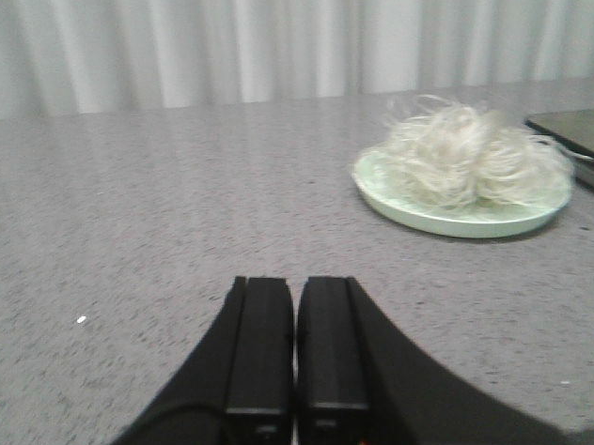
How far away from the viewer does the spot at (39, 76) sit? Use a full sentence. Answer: The range from the camera to the spot at (39, 76) is 0.711 m.
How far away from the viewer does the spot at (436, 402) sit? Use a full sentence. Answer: The range from the camera to the spot at (436, 402) is 0.068 m.
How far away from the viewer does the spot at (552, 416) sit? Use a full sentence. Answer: The range from the camera to the spot at (552, 416) is 0.224 m.
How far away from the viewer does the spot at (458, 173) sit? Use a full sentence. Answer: The range from the camera to the spot at (458, 173) is 0.365 m.
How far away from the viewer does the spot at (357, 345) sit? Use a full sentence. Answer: The range from the camera to the spot at (357, 345) is 0.091 m.
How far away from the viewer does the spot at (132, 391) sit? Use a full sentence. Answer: The range from the camera to the spot at (132, 391) is 0.245 m.
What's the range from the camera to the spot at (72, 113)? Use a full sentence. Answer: In camera coordinates, the spot at (72, 113) has a depth of 0.738 m.
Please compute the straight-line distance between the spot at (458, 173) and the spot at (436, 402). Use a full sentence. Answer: Going straight from the spot at (458, 173) to the spot at (436, 402) covers 0.323 m.
